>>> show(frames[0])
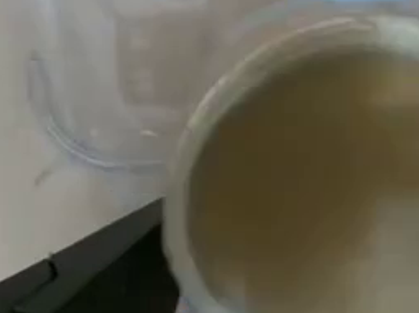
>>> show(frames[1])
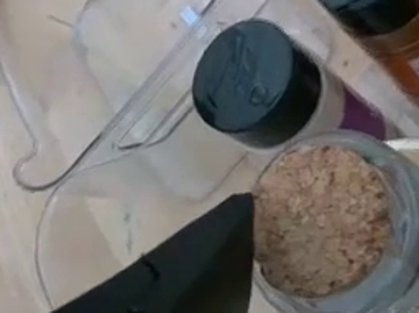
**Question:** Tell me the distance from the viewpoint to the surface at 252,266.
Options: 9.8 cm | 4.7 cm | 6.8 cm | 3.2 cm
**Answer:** 9.8 cm

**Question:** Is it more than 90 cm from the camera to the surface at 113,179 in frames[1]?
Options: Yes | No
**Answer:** No

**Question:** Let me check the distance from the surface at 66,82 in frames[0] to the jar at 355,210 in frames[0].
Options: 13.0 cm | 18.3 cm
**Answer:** 13.0 cm

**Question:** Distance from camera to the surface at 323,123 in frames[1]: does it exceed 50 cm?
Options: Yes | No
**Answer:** No

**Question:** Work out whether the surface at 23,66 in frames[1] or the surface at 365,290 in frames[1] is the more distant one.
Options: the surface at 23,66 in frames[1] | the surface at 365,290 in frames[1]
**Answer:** the surface at 23,66 in frames[1]

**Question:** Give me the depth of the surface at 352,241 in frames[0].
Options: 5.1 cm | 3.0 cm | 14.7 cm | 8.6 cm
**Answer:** 8.6 cm

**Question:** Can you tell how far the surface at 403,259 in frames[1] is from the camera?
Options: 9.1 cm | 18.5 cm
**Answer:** 9.1 cm

